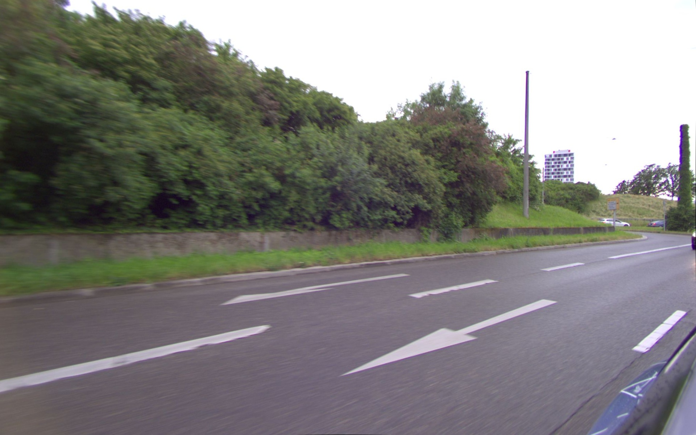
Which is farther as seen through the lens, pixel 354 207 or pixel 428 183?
pixel 428 183

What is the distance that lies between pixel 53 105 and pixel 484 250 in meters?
14.0

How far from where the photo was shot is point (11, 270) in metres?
6.42

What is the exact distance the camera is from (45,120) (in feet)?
21.7

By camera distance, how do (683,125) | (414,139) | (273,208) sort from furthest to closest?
1. (683,125)
2. (414,139)
3. (273,208)

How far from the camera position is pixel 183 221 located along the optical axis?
9528mm

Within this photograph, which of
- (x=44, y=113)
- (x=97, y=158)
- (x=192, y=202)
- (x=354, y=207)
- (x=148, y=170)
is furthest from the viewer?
(x=354, y=207)

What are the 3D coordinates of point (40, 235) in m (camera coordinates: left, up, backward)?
(6.37, -0.44, -7.57)

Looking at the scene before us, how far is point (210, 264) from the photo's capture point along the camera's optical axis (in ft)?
26.3

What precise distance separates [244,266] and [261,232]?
8.33 feet

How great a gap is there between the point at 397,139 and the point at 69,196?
1182 cm

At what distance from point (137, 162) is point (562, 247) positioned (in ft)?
61.0

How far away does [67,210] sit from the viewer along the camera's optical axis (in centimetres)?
813

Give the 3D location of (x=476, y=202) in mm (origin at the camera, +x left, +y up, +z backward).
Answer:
(-6835, 534, -18447)

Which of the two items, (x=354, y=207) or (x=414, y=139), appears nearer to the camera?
(x=354, y=207)

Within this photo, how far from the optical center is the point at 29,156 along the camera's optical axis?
8.33 m

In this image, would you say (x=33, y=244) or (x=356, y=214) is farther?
(x=356, y=214)

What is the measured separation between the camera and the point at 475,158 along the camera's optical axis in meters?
15.6

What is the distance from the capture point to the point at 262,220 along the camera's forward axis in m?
11.3

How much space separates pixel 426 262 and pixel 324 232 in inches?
137

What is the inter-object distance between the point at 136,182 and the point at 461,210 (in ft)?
45.9

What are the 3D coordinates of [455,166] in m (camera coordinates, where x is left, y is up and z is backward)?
(-5.09, 2.06, -16.31)

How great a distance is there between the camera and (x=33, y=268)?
675cm
